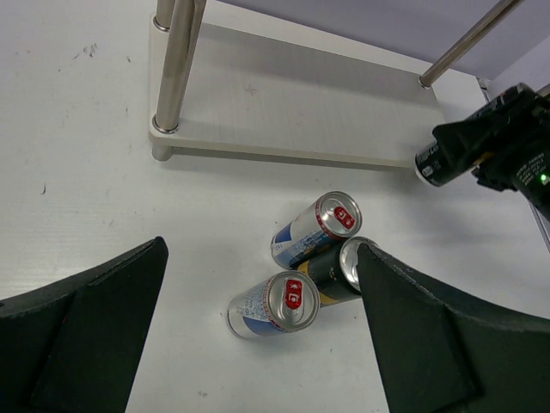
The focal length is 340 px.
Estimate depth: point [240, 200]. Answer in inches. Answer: Somewhere near 18 in.
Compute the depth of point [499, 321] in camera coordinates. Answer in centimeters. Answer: Its depth is about 6 cm.
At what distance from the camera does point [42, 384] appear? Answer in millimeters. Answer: Around 72 mm.
